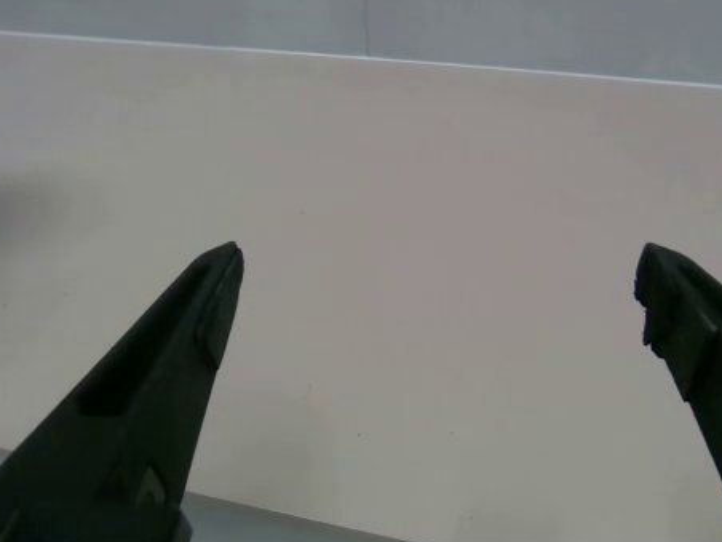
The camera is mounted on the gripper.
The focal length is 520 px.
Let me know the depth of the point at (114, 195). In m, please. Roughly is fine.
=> The camera is 0.49 m from the point at (114, 195).
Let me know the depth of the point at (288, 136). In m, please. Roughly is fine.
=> The camera is 0.54 m from the point at (288, 136).
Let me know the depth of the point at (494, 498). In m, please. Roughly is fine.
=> The camera is 0.28 m from the point at (494, 498).
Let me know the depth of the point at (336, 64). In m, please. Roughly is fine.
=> The camera is 0.64 m from the point at (336, 64).
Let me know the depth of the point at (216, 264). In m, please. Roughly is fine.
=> The camera is 0.11 m from the point at (216, 264).
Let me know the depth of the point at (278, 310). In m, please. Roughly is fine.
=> The camera is 0.38 m from the point at (278, 310).
